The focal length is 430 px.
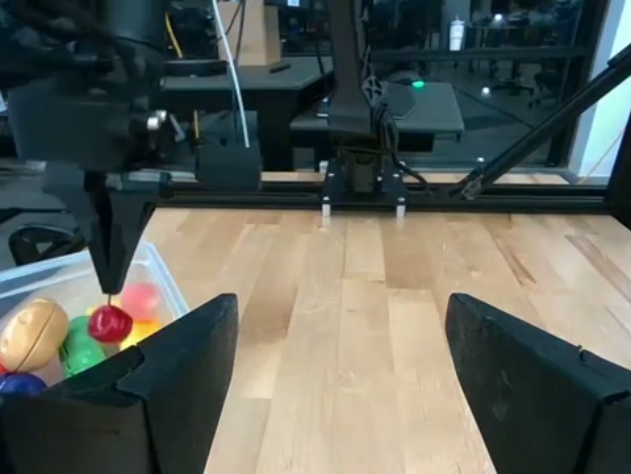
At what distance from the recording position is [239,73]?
3.378ft

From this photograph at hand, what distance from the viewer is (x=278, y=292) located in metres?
0.445

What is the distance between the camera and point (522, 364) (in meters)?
0.075

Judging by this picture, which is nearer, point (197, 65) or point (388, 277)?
point (388, 277)

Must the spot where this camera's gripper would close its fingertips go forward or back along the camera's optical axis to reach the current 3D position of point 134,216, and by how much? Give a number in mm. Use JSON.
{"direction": "forward", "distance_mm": 152}

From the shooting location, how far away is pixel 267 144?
3.148 ft

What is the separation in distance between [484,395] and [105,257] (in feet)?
0.821

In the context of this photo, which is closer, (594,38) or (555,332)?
(555,332)

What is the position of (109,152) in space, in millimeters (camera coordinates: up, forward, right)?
(43, 212, -104)

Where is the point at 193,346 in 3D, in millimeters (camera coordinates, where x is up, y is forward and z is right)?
(-20, 76, -22)

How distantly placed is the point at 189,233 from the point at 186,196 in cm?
11.8

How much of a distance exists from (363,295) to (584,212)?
0.391 meters

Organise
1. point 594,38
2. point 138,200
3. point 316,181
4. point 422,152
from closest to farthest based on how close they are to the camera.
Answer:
point 138,200 → point 316,181 → point 422,152 → point 594,38

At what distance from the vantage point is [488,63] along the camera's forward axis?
3.291 m

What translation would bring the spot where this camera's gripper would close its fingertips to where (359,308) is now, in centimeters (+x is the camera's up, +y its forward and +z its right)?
(-5.0, 31.0, 3.5)

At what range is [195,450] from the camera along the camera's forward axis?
0.078m

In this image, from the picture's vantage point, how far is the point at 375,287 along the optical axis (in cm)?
45.1

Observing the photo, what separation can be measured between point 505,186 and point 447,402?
453 millimetres

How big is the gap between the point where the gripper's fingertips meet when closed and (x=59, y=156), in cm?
18.1

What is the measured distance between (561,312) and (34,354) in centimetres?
44.3

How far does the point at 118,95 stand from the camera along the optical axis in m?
0.212

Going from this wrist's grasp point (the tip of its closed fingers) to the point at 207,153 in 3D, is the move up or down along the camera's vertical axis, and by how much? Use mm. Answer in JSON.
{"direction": "up", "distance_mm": 71}

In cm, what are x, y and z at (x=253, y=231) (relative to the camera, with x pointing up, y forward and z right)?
(0.8, 57.7, -8.5)

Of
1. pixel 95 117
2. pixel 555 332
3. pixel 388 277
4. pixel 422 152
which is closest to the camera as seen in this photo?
pixel 95 117

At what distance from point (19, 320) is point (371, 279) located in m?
0.320

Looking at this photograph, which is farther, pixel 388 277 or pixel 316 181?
pixel 316 181

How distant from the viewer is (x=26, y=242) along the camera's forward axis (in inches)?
20.21
